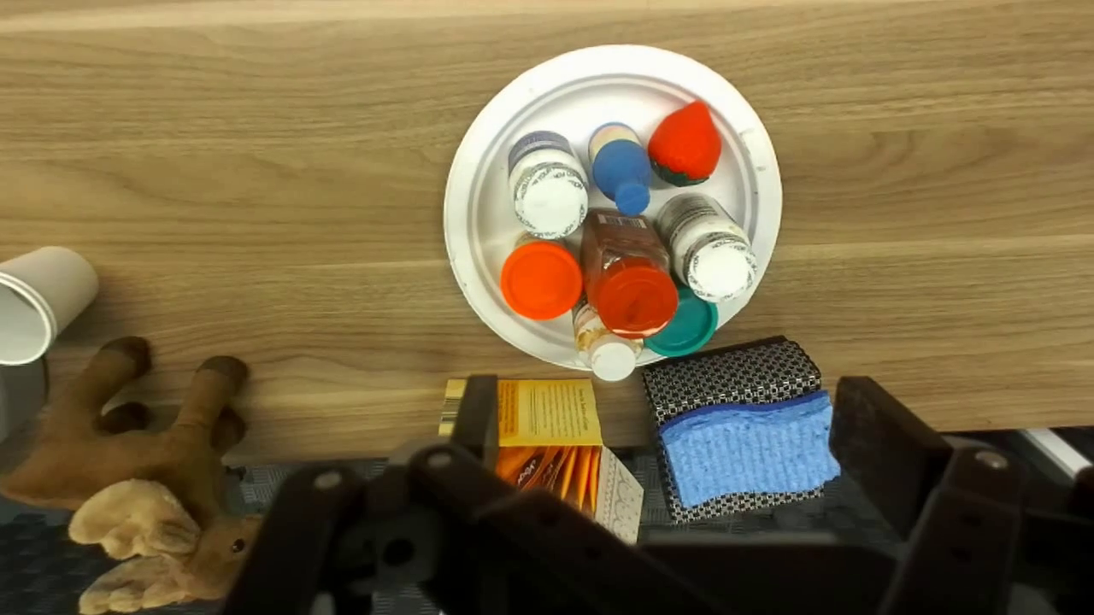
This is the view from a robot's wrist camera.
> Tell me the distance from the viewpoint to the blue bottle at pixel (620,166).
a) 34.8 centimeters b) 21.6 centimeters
a)
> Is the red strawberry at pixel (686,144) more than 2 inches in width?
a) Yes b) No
b)
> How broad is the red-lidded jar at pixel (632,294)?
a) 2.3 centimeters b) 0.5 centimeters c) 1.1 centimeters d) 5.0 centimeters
d)
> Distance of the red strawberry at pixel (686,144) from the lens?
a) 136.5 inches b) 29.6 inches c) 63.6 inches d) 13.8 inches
d)
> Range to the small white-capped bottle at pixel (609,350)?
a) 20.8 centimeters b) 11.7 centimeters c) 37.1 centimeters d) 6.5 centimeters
c)
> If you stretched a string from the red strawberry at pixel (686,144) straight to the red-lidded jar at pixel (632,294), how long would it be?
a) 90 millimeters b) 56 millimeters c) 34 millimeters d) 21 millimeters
a)
